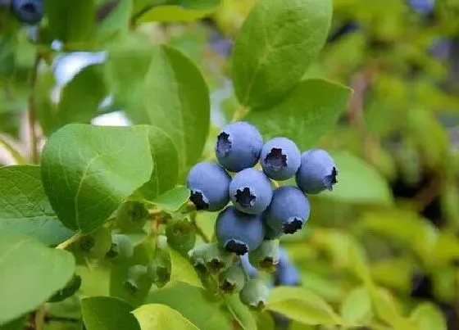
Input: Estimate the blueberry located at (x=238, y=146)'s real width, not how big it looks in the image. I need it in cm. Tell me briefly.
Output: 1.4 cm or so.
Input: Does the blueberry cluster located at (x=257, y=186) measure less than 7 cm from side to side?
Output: Yes
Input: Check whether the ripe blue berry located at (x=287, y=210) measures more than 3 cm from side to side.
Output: No
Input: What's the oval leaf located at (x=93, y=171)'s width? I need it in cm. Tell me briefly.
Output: 3.1 cm
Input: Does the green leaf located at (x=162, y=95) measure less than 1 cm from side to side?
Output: No
